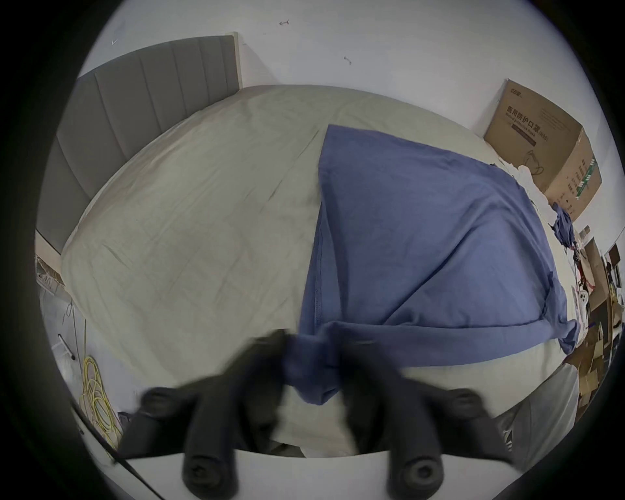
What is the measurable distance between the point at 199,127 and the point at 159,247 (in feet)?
1.319

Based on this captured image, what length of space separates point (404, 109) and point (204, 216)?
0.837m

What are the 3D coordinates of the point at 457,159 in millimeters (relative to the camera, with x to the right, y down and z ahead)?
(326, -207, 298)

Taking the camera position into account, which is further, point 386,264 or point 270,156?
point 270,156

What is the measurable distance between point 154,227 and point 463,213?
451mm

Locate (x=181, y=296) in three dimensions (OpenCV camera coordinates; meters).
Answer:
(-0.122, 0.043, 0.141)

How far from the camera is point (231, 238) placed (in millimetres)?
179

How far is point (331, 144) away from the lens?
0.972ft

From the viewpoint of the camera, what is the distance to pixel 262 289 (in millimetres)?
152

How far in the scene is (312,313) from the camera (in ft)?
0.462

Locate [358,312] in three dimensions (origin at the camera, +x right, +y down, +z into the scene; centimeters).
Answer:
(3.8, 5.2, 14.5)

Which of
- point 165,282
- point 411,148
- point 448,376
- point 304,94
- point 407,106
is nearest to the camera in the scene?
point 448,376

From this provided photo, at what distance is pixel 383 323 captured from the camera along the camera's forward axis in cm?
14.0

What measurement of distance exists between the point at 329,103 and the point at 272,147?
0.368m

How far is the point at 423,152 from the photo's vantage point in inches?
12.50

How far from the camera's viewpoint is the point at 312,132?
12.63 inches

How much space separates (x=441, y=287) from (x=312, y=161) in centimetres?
23.9

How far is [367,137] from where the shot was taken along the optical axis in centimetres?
32.5

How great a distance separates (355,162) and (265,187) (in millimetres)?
149

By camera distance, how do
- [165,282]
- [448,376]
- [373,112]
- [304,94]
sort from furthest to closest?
[304,94] > [373,112] > [165,282] > [448,376]

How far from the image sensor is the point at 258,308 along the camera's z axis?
0.469ft

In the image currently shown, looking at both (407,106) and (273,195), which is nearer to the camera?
(273,195)
